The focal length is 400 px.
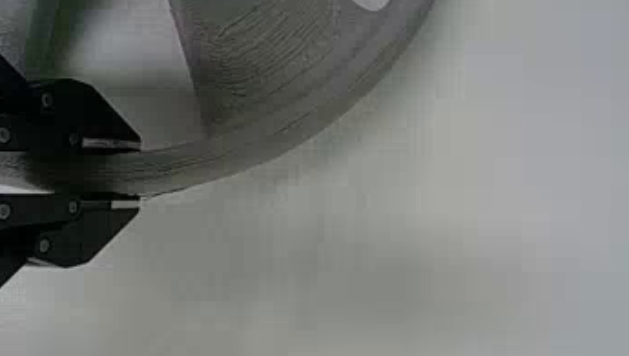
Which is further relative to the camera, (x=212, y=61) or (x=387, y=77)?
(x=387, y=77)

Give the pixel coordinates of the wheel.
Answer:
[265,123]

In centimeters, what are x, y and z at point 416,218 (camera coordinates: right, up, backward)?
(5.4, -2.1, -21.4)

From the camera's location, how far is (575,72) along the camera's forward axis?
23.4 centimetres

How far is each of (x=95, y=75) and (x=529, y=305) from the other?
10.09 inches

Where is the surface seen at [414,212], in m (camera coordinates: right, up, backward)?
(0.053, -0.018, -0.213)

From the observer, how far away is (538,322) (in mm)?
229

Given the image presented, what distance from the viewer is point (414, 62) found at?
21.5cm

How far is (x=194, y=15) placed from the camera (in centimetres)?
17.9

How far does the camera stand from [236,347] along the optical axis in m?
0.19

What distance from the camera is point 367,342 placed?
0.683 ft

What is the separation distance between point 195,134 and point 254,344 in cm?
10.7

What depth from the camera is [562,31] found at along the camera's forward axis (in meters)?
0.23

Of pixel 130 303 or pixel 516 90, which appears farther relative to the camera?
pixel 516 90

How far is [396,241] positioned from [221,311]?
96mm

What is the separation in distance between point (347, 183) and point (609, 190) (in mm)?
161

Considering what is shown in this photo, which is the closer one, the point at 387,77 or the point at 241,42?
the point at 241,42

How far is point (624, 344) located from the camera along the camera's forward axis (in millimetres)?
240
